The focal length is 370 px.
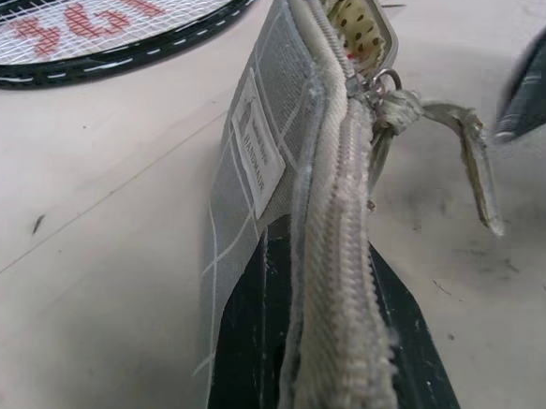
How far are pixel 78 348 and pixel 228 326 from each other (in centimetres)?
12.9

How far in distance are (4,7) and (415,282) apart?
516 millimetres

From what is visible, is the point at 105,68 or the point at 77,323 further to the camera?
the point at 105,68

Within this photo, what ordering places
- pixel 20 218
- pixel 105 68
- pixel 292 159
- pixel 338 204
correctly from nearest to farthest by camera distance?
pixel 338 204 → pixel 292 159 → pixel 20 218 → pixel 105 68

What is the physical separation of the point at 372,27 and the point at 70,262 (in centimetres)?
18.1

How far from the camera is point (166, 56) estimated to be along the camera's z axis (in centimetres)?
34.5

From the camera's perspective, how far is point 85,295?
0.177 meters

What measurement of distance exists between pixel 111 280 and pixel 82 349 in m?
0.035

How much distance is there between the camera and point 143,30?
1.266 ft

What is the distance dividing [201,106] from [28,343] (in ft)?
0.646

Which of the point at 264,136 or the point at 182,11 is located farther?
the point at 182,11

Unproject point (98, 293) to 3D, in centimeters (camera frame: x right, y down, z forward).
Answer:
(-8.5, 4.3, 17.8)

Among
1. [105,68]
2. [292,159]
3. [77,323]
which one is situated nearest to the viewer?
[292,159]

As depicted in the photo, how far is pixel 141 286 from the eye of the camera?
0.584 ft

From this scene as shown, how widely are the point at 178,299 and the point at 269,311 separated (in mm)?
118

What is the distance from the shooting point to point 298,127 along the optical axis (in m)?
0.096

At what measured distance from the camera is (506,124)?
4.65 inches

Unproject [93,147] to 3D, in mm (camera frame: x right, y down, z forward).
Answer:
(-128, -41, 261)

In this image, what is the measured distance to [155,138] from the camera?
263 millimetres

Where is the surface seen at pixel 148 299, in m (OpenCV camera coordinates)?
(-0.059, 0.045, 0.173)

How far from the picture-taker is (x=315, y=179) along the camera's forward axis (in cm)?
6.6

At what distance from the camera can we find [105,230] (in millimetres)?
206
